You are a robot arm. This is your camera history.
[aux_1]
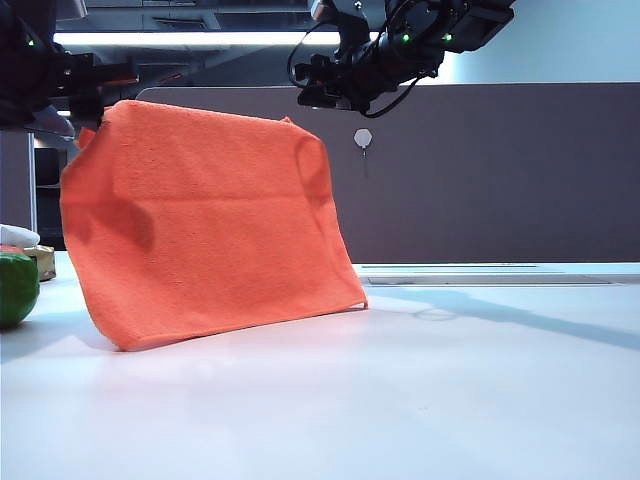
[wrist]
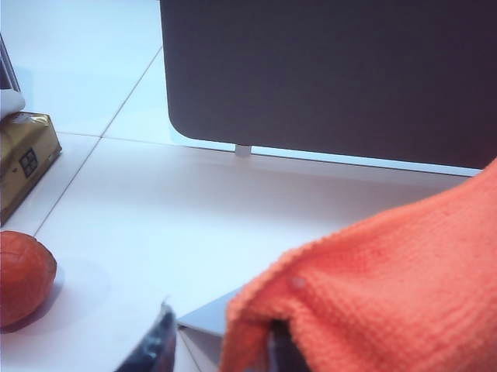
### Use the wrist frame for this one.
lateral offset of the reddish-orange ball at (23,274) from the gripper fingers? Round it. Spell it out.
Left sixteen centimetres.

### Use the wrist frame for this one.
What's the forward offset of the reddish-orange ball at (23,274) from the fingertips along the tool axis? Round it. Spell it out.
Thirteen centimetres.

